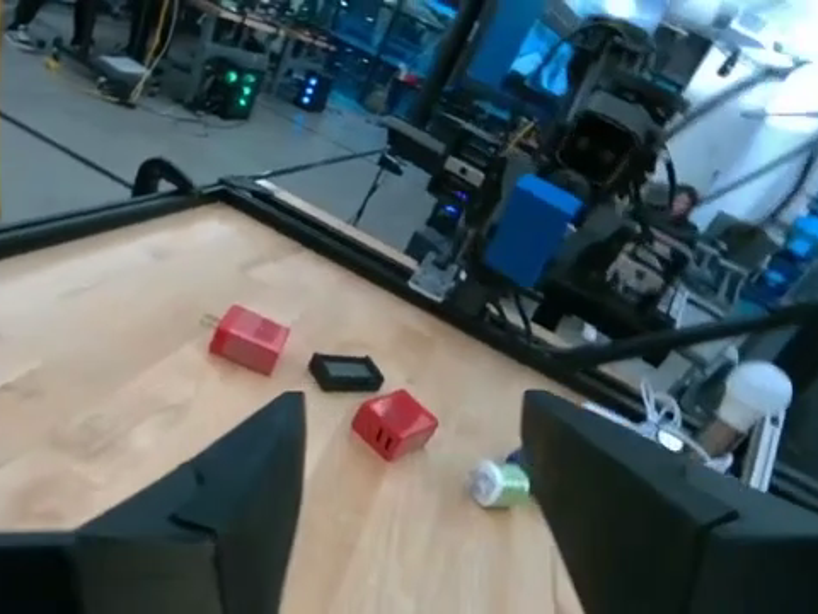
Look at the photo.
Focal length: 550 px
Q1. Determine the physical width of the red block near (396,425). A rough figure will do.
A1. Just about 6 centimetres.

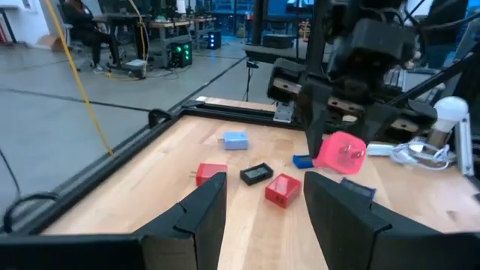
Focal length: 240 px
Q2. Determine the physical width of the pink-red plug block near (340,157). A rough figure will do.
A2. Just about 4 centimetres.

